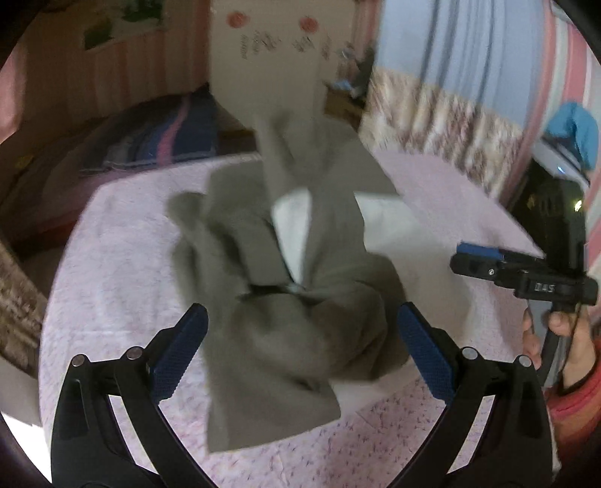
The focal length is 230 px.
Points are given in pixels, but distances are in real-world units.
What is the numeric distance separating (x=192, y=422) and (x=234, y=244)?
188 millimetres

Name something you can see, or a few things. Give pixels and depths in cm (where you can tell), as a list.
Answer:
- pink flowered cover [113, 263]: 25.1 cm
- red sleeve [575, 390]
- blue cloth [575, 128]
- large grey garment [286, 338]
- striped blanket [162, 139]: 104.5 cm

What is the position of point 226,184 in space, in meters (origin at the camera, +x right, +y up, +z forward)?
(-0.096, 0.074, 0.285)

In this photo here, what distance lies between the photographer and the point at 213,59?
5.515ft

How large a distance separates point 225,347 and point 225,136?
262.2cm

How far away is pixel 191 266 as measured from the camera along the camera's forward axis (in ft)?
0.750

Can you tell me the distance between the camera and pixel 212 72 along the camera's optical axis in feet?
5.840

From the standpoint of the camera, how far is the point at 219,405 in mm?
143

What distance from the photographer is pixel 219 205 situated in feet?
0.861

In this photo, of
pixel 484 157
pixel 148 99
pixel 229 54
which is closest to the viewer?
pixel 484 157

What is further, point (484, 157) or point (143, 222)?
point (484, 157)

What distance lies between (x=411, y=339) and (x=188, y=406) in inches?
7.83

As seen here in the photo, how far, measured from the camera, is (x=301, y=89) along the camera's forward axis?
2.227 meters

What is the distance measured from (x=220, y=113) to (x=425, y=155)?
7.418 ft

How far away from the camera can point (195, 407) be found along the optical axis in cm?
15.5

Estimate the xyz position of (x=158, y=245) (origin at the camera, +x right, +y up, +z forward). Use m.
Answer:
(-0.202, -0.006, 0.286)

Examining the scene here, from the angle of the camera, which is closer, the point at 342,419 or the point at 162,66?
the point at 342,419

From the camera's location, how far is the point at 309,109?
7.961ft
